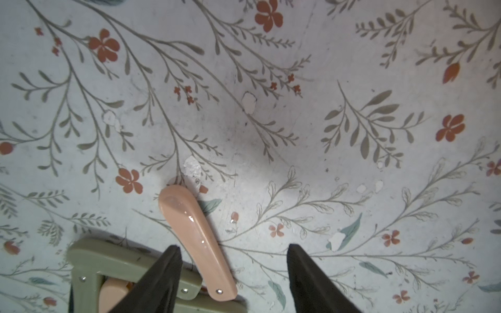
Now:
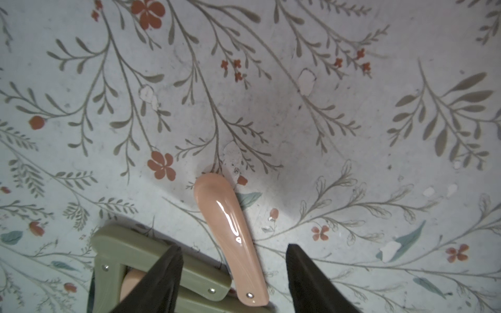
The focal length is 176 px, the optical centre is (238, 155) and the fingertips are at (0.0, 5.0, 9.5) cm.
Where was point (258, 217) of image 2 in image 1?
[221, 221]
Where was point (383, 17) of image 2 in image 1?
[305, 48]
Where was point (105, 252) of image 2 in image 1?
[81, 264]
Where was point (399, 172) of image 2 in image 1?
[335, 174]
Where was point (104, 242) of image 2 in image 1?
[80, 255]
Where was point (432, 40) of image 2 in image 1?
[346, 65]
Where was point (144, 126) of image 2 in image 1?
[109, 147]
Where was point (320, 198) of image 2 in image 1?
[273, 200]
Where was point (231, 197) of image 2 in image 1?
[194, 205]
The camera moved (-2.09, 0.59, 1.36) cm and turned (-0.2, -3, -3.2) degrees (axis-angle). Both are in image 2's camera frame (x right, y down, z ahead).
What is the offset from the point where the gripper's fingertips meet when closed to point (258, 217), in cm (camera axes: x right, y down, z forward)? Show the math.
In image 1: (221, 221)
Lens distortion: small
Corrected for the turn = (221, 221) rotated by (0.2, 3, 3.2) degrees = (227, 219)
Disparity in x = 227 - 258 = -31 px
Pixels from centre = 227 - 238 = -11 px
Depth = (focal length * move right - pixels from centre * move ahead) / disparity = (176 * (-2.09) - (-11) * 1.36) / (-31) = (-367.84 - (-14.96)) / (-31) = -352.88 / (-31) = 11.4 cm
Right of the camera ~ 1.3 cm
Down from the camera ~ 3.8 cm
From the fingertips = (right, down, depth) - fingertips = (1.3, 3.8, 11.4) - (0.0, 5.0, 9.5) = (1.3, -1.2, 1.9) cm
Between the fingers? no
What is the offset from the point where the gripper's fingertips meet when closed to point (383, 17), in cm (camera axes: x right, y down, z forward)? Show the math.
In image 1: (305, 48)
Lens distortion: small
Corrected for the turn = (305, 48) rotated by (0.2, 3, 3.2) degrees = (322, 49)
Disparity in x = 322 - 383 = -61 px
Pixels from centre = 322 - 238 = 84 px
Depth = (focal length * move right - pixels from centre * move ahead) / disparity = (176 * (-2.09) - 84 * 1.36) / (-61) = (-367.84 - 114.24) / (-61) = -482.08 / (-61) = 7.9 cm
Right of the camera ~ 6.6 cm
Down from the camera ~ -5.8 cm
From the fingertips = (right, down, depth) - fingertips = (6.6, -5.8, 7.9) - (0.0, 5.0, 9.5) = (6.6, -10.8, -1.6) cm
Between the fingers? no
